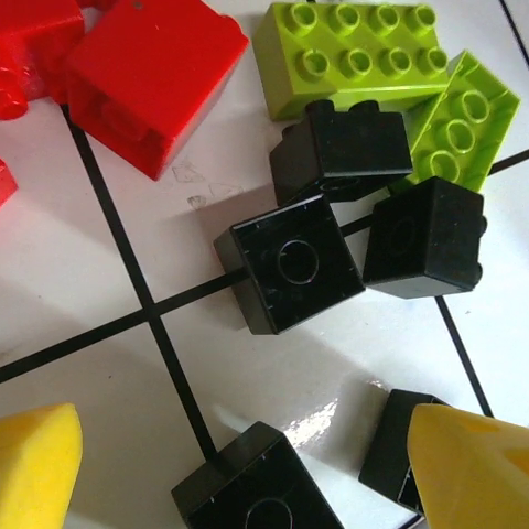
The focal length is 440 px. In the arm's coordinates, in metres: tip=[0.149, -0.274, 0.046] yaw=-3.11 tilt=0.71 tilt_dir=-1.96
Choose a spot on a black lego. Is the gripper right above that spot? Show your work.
Black lego: pixel (256, 487)
Going straight down, the gripper lands at: (199, 402)
Gap right in the picture ~ 0.009 m
Gap up in the picture ~ -0.018 m
Picture right, in the arm's axes = (cos(yaw), sin(yaw)) = (cos(-3.11), sin(-3.11)) = (-1.000, -0.032)
Picture up, in the arm's axes = (-sin(yaw), cos(yaw)) = (0.032, -1.000)
Move = gap right * picture right + gap up * picture up = 0.009 * (-1.000, -0.032) + (-0.018) * (0.032, -1.000) = (-0.010, 0.018) m
New position = tip + move = (0.149, -0.274) + (-0.010, 0.018) = (0.139, -0.256) m
Distance to move = sqrt((-0.010)**2 + 0.018**2) = 0.021 m
Lined up (within 0.02 m)? 0.021 >= 0.02, so no
